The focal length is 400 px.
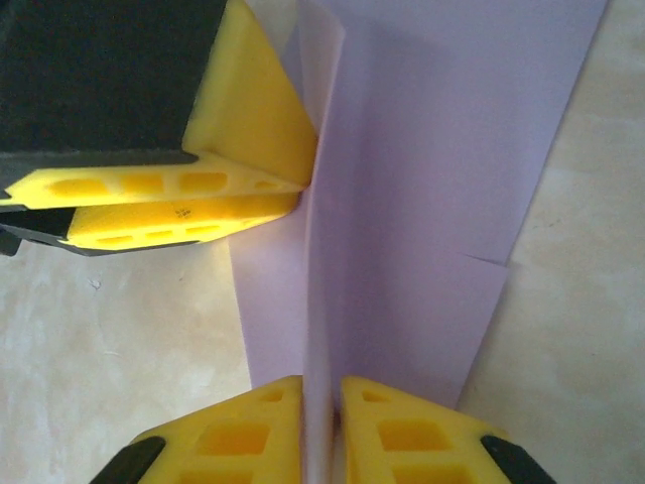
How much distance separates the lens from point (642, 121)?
8.4cm

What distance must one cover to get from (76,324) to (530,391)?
0.163 m

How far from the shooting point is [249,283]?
0.123 metres

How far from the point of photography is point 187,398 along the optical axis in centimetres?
12.2

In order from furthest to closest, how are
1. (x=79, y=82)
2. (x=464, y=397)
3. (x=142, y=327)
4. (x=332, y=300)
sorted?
(x=142, y=327) → (x=332, y=300) → (x=464, y=397) → (x=79, y=82)

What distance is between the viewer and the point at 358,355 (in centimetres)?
10.2

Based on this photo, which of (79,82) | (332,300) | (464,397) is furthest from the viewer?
(332,300)

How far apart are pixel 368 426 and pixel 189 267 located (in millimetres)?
91

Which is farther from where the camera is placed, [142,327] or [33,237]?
[142,327]

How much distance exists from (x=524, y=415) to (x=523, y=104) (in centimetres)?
7.2

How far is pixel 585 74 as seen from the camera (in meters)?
0.092

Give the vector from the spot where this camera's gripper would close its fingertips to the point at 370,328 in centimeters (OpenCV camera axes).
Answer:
(1.2, -1.4, 0.9)

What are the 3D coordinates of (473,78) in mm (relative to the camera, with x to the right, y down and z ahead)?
(40, -45, 105)

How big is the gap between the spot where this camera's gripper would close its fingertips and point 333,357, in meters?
0.012

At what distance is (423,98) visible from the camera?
0.111 metres

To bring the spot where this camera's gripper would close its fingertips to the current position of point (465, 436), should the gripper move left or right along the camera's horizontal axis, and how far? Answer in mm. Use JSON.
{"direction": "right", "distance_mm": 22}

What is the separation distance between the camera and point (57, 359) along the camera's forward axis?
0.158 meters

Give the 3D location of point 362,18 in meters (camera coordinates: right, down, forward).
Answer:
(0.013, -0.075, 0.130)

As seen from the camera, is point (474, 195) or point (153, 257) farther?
point (153, 257)

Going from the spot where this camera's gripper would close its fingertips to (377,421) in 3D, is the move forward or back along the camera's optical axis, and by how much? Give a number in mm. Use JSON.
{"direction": "back", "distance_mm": 24}

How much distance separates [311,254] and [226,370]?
0.144ft

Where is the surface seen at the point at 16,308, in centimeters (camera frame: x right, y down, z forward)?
(-14.4, 2.9, 18.5)

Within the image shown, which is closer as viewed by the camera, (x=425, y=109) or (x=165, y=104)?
(x=165, y=104)

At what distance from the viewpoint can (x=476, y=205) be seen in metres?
0.097

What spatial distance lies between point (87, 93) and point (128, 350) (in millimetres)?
104

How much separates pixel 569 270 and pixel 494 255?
0.015 meters

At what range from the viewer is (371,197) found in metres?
0.112
